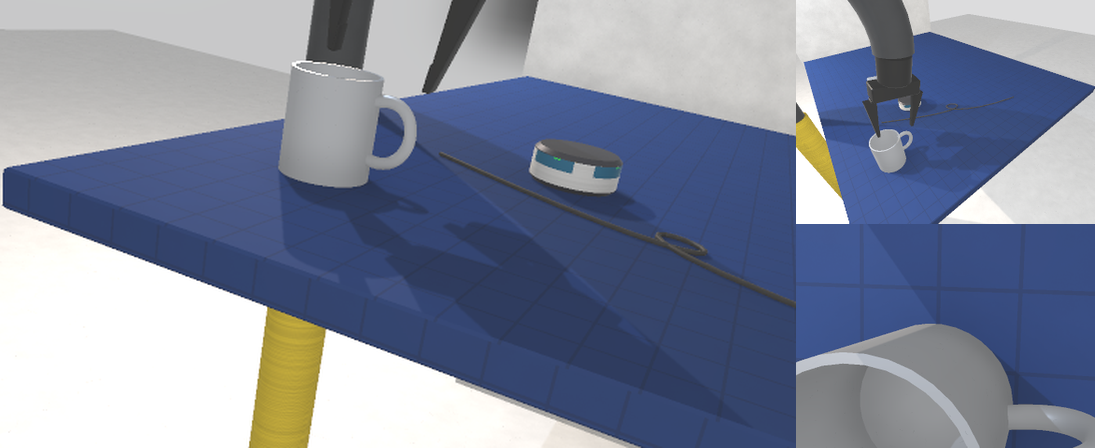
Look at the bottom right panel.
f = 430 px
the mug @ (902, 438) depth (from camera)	201 millimeters
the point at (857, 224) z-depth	198 millimeters
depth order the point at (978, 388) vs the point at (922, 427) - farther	The point at (922, 427)
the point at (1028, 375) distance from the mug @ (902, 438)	66 millimeters
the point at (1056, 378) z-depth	186 millimeters
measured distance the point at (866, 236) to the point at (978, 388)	99 millimeters
